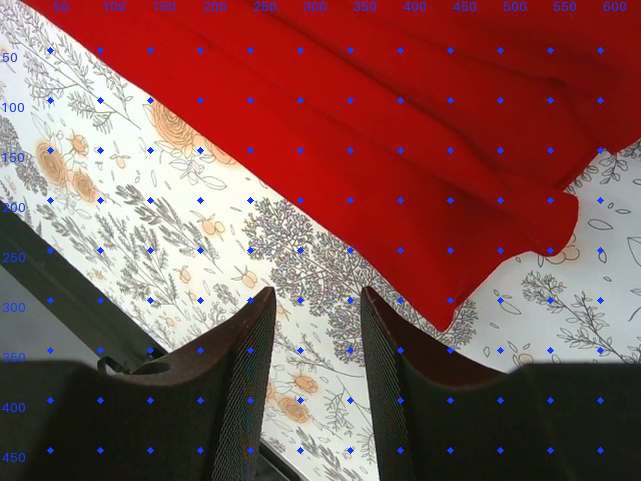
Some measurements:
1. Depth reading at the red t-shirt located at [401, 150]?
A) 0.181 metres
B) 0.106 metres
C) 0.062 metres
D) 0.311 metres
A
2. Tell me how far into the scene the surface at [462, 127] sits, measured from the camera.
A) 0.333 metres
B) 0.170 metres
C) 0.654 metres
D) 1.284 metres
B
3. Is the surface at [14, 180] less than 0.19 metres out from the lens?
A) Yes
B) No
B
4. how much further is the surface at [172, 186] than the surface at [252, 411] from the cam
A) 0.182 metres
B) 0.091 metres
A
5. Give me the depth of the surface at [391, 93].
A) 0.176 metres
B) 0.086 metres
A
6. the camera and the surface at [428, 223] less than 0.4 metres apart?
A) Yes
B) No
A
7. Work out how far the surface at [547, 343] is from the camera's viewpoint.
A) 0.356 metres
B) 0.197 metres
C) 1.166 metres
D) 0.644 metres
B
